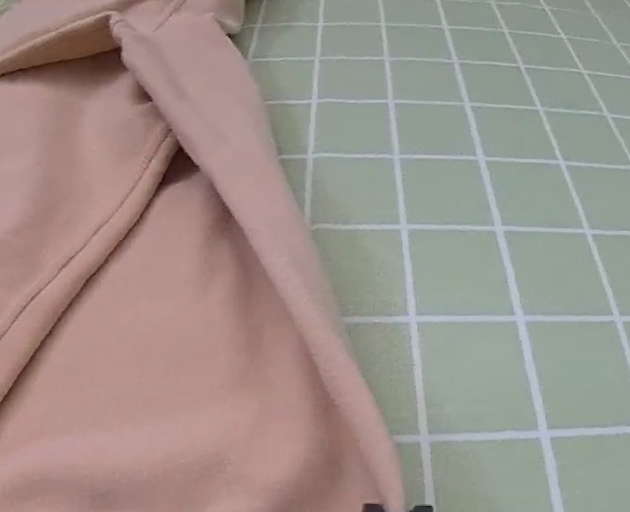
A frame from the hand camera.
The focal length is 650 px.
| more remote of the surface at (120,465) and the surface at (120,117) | the surface at (120,117) |
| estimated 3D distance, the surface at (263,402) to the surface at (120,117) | 161 millimeters |
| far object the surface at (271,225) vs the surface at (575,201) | the surface at (575,201) |
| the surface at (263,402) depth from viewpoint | 189 millimeters |
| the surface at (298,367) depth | 196 millimeters |
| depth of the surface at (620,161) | 288 millimeters |
